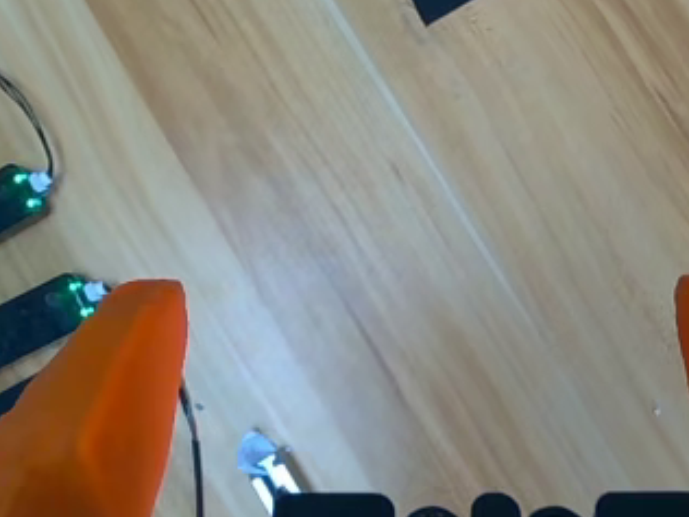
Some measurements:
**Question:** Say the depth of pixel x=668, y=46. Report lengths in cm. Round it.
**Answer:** 35

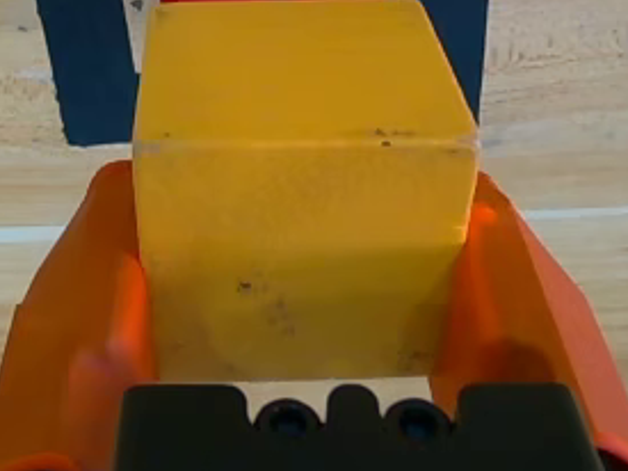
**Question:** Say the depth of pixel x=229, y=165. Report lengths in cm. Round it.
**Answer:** 11

